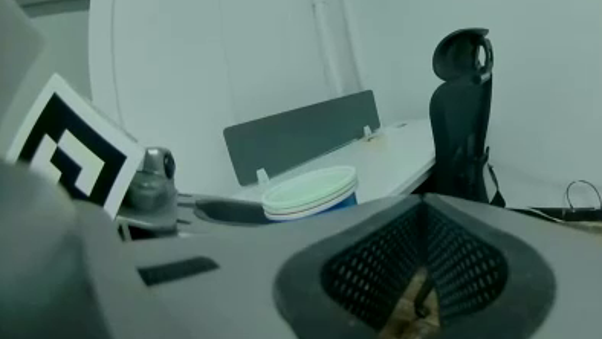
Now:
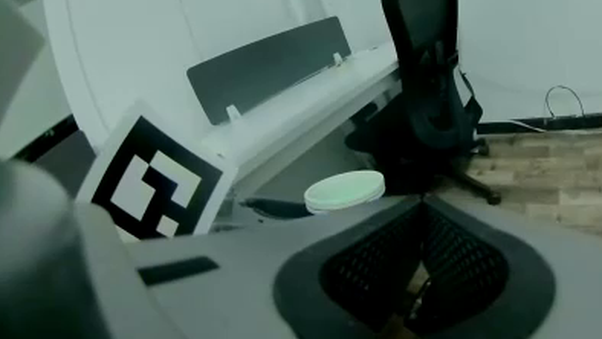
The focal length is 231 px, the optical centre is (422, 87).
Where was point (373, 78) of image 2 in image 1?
[412, 176]
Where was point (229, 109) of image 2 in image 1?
[259, 172]
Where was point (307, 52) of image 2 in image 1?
[340, 124]
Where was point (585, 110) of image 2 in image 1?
out of view
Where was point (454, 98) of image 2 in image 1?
[481, 194]
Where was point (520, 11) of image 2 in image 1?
[548, 107]
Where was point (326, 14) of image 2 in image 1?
[362, 87]
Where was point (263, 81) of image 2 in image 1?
[295, 149]
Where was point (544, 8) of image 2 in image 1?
[571, 105]
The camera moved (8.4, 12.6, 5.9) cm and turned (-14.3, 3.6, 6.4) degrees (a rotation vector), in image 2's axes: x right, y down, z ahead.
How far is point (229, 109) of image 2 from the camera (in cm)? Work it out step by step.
Same point in image 1: (259, 172)
Lens distortion: too large to triangulate
Estimated depth ≈ 73.9 cm
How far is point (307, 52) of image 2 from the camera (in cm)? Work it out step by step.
Same point in image 1: (340, 124)
Lens distortion: too large to triangulate
Estimated depth ≈ 106.4 cm
